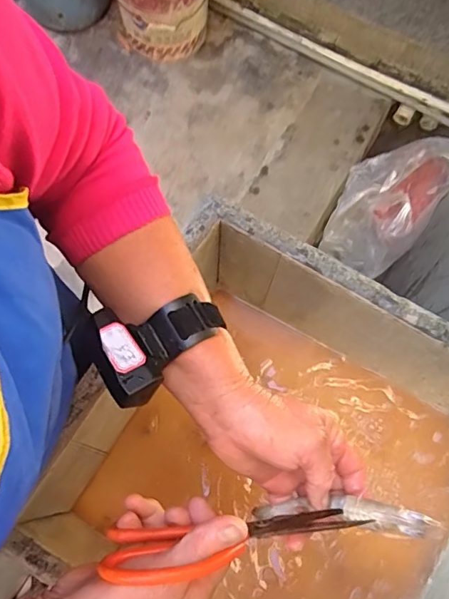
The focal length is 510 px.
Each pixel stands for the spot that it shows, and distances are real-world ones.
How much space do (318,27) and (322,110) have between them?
241 millimetres

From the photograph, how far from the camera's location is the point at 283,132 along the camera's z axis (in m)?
1.620

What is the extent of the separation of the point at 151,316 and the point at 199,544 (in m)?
0.160

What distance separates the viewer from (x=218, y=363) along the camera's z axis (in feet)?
1.178

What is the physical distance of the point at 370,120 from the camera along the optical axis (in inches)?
64.19

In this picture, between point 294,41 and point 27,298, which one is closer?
point 27,298

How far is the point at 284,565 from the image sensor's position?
0.615 m

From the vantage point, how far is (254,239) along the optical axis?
23.90 inches

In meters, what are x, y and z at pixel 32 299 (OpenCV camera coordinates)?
(-0.101, 0.002, 0.265)

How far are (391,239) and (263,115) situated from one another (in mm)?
555

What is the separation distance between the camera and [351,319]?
0.632 metres

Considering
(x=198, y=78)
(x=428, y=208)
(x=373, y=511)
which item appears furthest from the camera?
(x=198, y=78)

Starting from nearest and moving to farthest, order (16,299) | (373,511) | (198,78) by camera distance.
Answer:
1. (16,299)
2. (373,511)
3. (198,78)

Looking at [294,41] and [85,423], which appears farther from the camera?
[294,41]

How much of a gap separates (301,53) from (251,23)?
0.654ft

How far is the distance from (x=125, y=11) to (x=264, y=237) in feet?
4.190

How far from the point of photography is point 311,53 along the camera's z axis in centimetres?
170.0

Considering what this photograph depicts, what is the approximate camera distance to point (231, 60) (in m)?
1.751

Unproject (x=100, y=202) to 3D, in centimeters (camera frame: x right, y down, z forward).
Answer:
(-8.6, -6.4, 36.0)

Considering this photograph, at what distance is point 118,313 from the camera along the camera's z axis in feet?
1.217

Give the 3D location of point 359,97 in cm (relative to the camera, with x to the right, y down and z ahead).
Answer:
(41.0, -60.1, 165.7)

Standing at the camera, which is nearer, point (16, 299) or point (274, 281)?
point (16, 299)

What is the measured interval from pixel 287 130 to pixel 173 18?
1.474 ft
